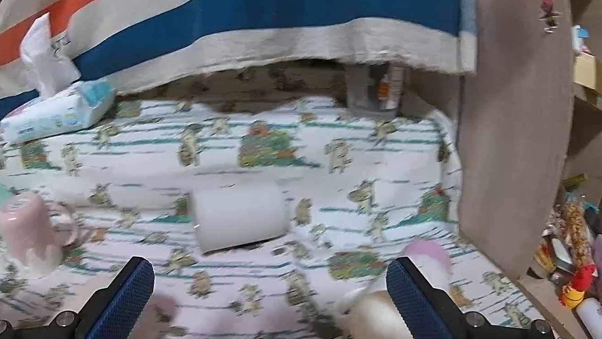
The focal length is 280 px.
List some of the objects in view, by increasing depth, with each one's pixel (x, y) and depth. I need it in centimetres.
- white paper roll: [235, 215]; 31.3 cm
- clear plastic container: [375, 91]; 34.3 cm

